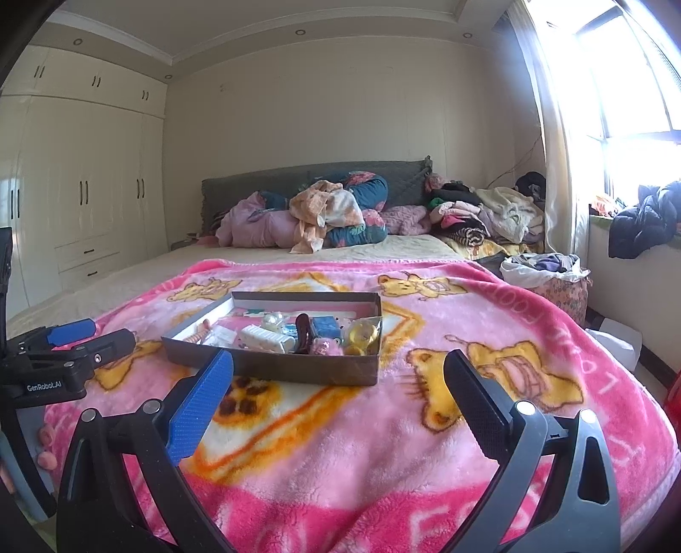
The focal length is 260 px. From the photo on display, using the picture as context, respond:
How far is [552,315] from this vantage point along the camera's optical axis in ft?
1.053

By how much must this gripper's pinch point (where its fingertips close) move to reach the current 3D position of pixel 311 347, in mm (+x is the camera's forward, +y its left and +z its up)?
(158, 31, -41)

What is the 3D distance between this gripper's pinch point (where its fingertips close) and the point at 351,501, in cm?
12.9

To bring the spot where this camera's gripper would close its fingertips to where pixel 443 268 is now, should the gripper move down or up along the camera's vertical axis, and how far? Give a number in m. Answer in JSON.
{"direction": "up", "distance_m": 0.069}

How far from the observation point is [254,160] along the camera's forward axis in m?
2.342

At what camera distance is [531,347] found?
294mm

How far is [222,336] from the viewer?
360mm

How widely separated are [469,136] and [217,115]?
263.7cm

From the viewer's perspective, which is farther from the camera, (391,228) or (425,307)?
(391,228)

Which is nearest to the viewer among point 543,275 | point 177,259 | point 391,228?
point 543,275

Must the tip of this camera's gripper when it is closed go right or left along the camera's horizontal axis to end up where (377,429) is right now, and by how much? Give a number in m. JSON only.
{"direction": "right", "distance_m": 0.035}

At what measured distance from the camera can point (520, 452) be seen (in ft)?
0.148

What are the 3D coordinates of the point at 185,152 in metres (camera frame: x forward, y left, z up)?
(2.366, 1.747, 1.458)

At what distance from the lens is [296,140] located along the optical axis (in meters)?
2.258

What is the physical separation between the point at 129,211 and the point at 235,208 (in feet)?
4.369

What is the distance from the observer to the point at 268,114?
2.203m

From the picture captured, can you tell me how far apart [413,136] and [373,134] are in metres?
0.384

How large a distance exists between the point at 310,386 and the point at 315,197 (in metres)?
1.222

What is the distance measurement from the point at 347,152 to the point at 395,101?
2.387 feet

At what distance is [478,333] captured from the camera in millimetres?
363

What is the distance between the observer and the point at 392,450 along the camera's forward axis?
0.182 m

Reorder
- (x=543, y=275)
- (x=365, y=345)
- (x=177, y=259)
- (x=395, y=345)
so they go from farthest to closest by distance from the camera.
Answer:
(x=177, y=259), (x=543, y=275), (x=395, y=345), (x=365, y=345)

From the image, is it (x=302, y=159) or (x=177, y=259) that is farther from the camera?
(x=302, y=159)

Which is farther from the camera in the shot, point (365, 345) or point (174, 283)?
point (174, 283)

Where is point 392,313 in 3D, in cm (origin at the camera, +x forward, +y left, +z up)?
(46.9, -9.8, -6.2)

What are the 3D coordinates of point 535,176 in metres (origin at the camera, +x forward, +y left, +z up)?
(1.539, -1.586, 0.829)

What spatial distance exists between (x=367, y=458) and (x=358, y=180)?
1573 millimetres
